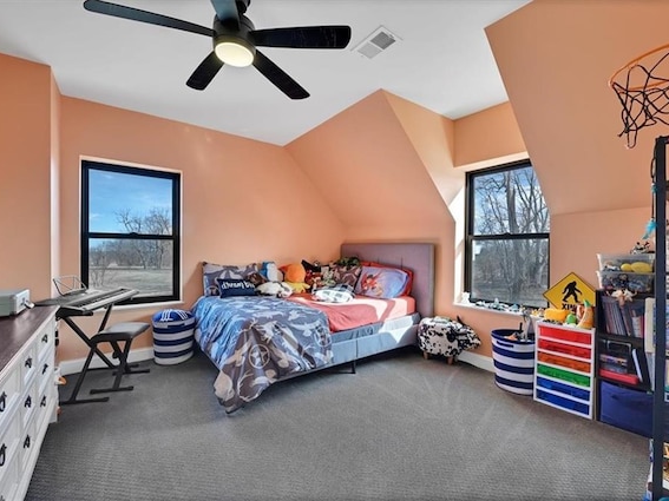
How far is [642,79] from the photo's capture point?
1764 mm

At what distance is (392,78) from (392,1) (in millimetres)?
834

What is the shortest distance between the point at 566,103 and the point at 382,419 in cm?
250

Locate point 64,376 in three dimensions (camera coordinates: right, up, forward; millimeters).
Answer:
(-2426, -1139, 2980)

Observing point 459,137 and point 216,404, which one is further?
point 459,137

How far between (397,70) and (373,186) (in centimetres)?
161

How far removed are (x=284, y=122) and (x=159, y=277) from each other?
2233mm

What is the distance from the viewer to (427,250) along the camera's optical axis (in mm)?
3688

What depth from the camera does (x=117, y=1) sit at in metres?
1.93

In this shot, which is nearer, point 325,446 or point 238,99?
point 325,446

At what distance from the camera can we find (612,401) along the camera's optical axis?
208cm

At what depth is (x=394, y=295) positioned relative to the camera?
369 cm

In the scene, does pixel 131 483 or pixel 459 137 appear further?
pixel 459 137

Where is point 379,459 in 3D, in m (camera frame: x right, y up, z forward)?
(0.26, -1.20, 1.82)

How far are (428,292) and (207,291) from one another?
2.54m

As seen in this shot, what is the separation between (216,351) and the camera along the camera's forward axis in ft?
8.72

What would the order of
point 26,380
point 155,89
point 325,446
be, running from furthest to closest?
point 155,89
point 325,446
point 26,380

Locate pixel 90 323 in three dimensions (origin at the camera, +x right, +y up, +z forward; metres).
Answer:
(-2.36, -0.71, 3.19)

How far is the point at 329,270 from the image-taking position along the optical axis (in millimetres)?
4398

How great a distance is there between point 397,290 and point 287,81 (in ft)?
8.27

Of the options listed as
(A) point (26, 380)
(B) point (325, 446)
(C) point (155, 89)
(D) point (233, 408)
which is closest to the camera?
(A) point (26, 380)

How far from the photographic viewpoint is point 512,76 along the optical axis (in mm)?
2125

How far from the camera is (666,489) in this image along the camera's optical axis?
134cm
